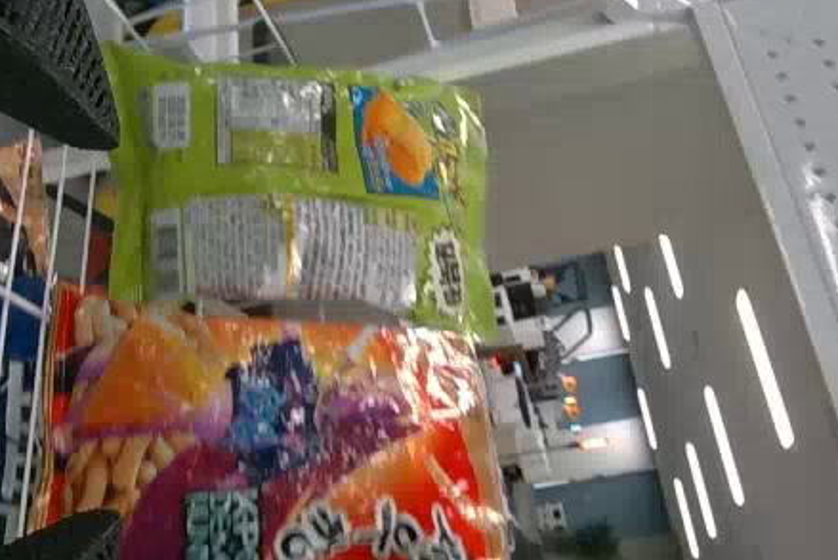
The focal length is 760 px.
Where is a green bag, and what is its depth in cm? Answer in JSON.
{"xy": [302, 188], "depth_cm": 39.8}
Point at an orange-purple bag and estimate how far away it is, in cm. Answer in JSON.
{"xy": [294, 486], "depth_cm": 32.4}
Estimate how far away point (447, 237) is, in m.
0.43
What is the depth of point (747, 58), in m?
0.42
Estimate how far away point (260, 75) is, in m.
0.42
